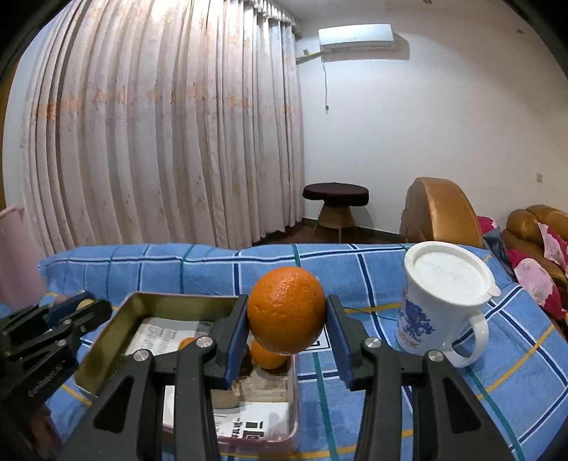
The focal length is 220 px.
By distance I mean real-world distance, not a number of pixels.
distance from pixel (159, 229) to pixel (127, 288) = 1005 millimeters
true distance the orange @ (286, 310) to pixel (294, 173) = 2261 millimeters
